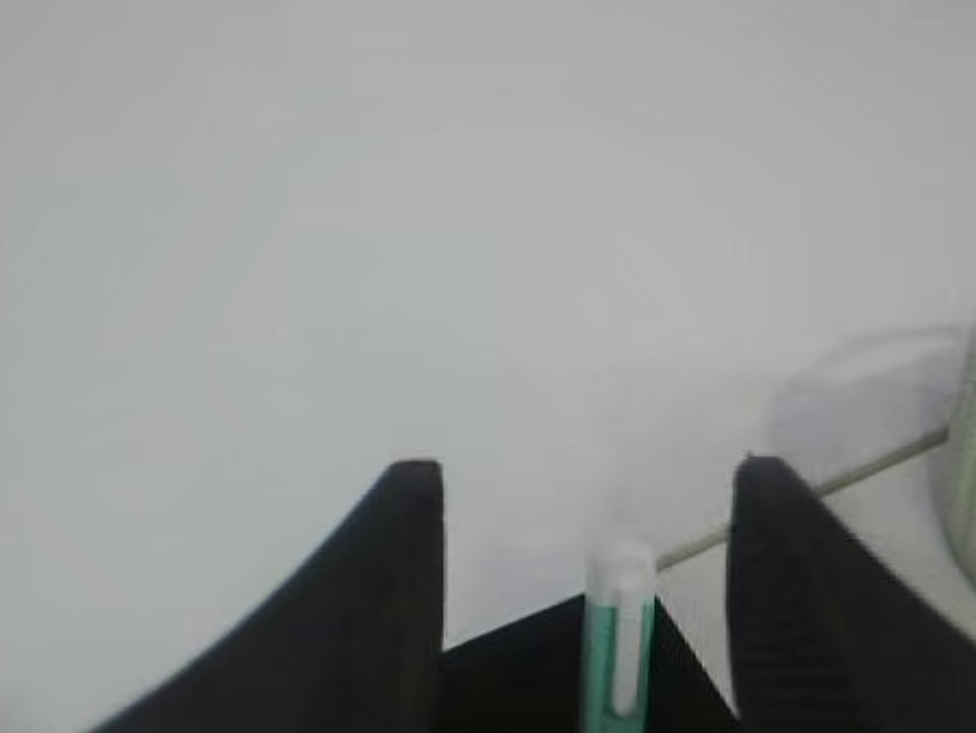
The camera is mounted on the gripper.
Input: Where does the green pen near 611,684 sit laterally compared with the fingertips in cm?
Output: 0.6 cm to the right
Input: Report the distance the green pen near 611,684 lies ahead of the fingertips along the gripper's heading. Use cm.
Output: 8.1 cm
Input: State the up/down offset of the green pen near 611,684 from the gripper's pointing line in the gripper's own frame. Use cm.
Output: 9.6 cm down
